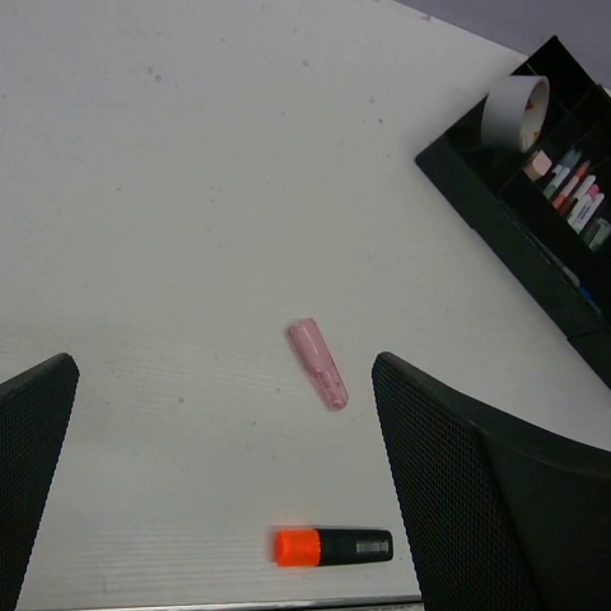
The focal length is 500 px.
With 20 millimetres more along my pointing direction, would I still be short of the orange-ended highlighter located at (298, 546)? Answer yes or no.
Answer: yes
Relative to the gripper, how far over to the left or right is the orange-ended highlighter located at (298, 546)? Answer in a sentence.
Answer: Compared with the fingertips, the orange-ended highlighter located at (298, 546) sits off to the side by 0.048 metres right.
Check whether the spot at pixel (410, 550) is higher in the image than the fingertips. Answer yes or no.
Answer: No.
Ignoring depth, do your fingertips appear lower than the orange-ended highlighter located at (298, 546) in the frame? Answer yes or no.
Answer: No.
